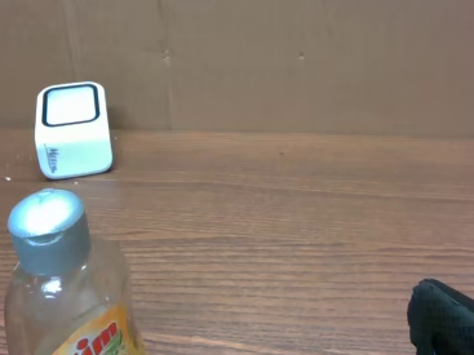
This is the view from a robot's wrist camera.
If you slide a sheet of paper down over the printed photo from its top edge, which of the bottle at (74, 340) or the white barcode scanner gets hidden first?
1) the white barcode scanner
2) the bottle
Answer: 1) the white barcode scanner
If the photo were flipped upside down, which of the white barcode scanner or the bottle at (74, 340) would end up nearer the top edge?
1) the white barcode scanner
2) the bottle
Answer: 2) the bottle
To bring the white barcode scanner and the gripper together by moving only the gripper, which way should it go in the camera view: left or right?
1) left
2) right
Answer: 1) left
